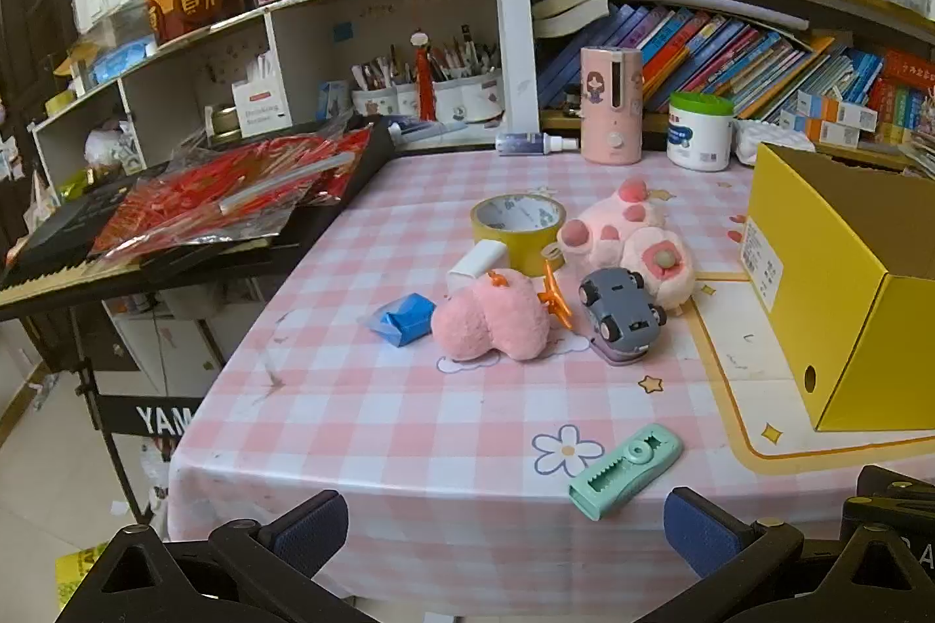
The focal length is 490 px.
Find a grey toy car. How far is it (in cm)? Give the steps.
Location: (624, 317)
Endpoints: (611, 268), (638, 359)
Span in pixels = √((638 − 611)² + (359 − 268)²) = 95 px
Actual span ≈ 6.5 cm
Depth = focal length × actual span / span in pixels = 490 × 6.5 / 95 = 33.5 cm
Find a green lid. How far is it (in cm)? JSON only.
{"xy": [686, 101], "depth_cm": 55.4}
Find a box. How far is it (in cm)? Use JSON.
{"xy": [894, 294], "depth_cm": 19.5}
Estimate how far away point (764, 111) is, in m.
0.673
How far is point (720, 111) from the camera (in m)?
0.546
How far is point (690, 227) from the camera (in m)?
0.476
